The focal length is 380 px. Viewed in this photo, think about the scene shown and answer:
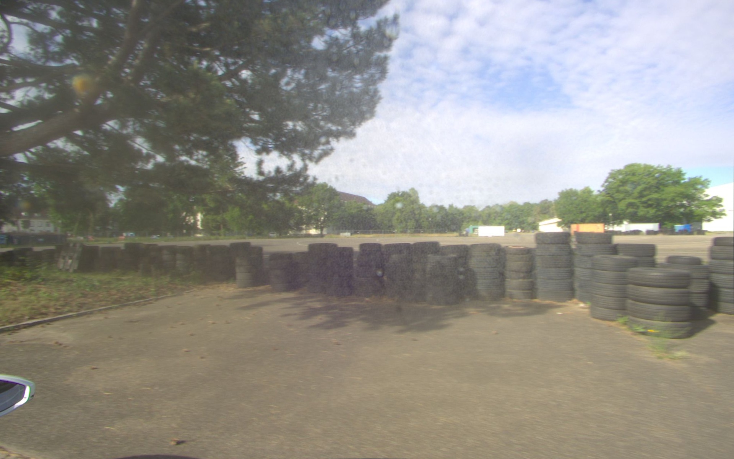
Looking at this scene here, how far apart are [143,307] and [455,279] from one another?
6145 mm

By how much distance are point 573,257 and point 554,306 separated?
41.2 inches

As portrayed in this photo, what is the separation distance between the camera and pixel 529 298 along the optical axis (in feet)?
24.5

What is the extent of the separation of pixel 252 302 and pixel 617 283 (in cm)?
653

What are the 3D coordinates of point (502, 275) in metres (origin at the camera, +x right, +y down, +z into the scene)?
(2.73, 0.75, 7.60)

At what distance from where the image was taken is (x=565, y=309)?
21.6 feet

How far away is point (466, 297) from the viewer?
7.72 meters

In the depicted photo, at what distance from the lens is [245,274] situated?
33.0 feet

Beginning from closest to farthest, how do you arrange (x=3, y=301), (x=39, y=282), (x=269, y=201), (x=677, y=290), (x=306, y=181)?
(x=677, y=290) < (x=3, y=301) < (x=39, y=282) < (x=269, y=201) < (x=306, y=181)

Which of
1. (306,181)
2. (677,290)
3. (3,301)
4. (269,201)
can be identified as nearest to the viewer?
(677,290)

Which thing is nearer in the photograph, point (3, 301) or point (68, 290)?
point (3, 301)

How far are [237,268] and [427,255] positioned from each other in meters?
6.63

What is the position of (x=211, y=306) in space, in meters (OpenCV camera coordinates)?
(-3.13, 1.34, 7.54)

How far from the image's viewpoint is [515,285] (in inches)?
295

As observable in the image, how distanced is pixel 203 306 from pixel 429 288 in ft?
14.8

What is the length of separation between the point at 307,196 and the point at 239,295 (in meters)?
4.51

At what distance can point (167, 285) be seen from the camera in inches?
366

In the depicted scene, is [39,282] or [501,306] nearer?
[501,306]

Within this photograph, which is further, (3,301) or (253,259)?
(253,259)

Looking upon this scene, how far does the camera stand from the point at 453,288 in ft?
23.6

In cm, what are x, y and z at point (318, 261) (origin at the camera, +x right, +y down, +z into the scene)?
(-119, 59, 911)

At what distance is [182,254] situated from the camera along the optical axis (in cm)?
1306

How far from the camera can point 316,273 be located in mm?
9127
